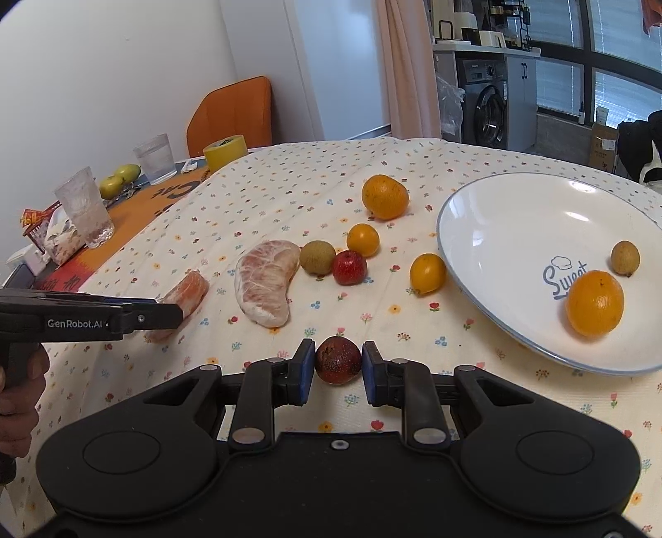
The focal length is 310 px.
Query: Work out which of point 195,116 and point 257,480 is closer to the camera.
A. point 195,116 B. point 257,480
Result: B. point 257,480
Query: Work out which of point 261,358 and point 281,219 is closer to the camera.
A. point 261,358 B. point 281,219
Result: A. point 261,358
Query: Work out which of point 423,423 and point 190,262 is closer to the camera.
A. point 190,262 B. point 423,423
Result: B. point 423,423
Query: Point 195,116 from point 261,358, distance?
A. 0.86 meters B. 0.37 meters C. 0.56 meters D. 1.31 meters
Result: D. 1.31 meters
Query: How far off is point 249,407 from whoever took this picture?
A. 0.07 meters B. 0.13 meters
Result: A. 0.07 meters
Query: How far from point 190,262 is point 281,219?
A. 0.16 meters B. 0.11 meters C. 0.07 meters D. 0.05 meters
Result: B. 0.11 meters
